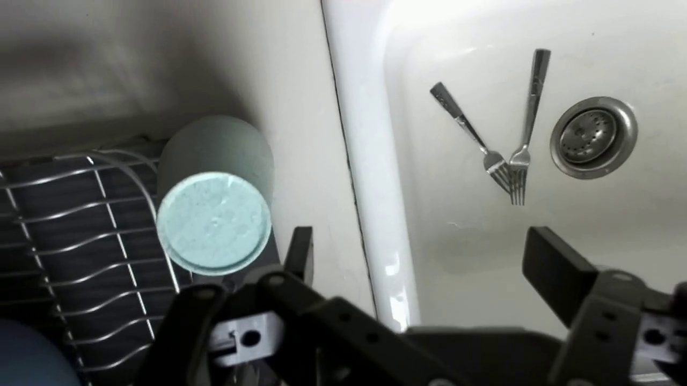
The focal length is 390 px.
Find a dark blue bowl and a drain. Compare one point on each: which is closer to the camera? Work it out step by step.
Dark blue bowl: pixel (32, 356), depth ≈ 34.3 cm
Drain: pixel (590, 136), depth ≈ 54.9 cm
Comparison: 34.3 < 54.9
Closer to the camera: dark blue bowl
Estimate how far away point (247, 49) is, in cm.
35.8
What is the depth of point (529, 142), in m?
0.550
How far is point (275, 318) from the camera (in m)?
0.109
